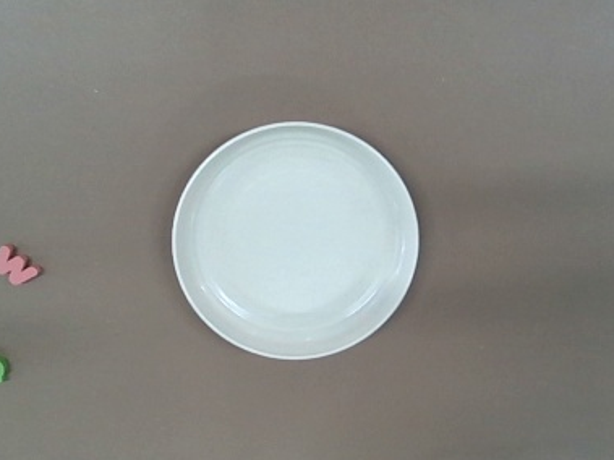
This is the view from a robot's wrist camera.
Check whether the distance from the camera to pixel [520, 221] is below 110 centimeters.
yes
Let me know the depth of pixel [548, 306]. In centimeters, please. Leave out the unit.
54.9
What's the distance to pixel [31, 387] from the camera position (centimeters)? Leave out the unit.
55.6
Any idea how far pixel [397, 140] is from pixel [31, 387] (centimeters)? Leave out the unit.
38.9
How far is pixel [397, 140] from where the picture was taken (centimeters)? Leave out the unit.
51.0
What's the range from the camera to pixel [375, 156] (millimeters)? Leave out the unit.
487
